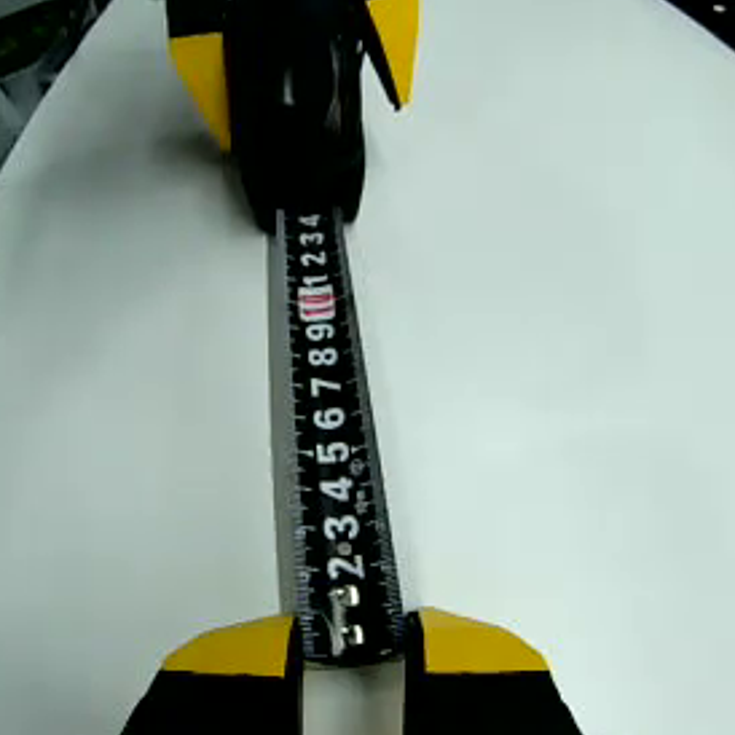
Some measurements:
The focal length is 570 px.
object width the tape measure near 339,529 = 0.022 m.
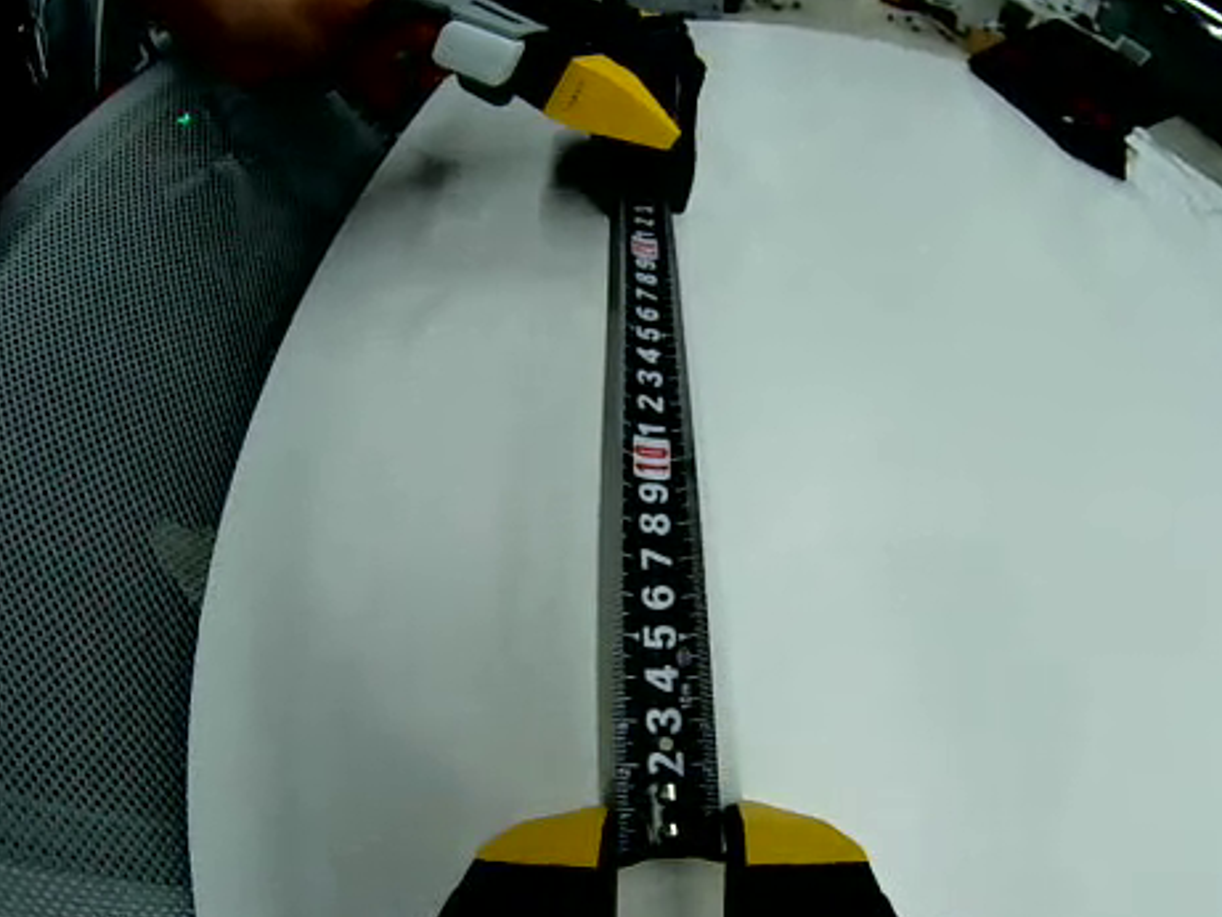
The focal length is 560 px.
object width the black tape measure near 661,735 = 0.023 m.
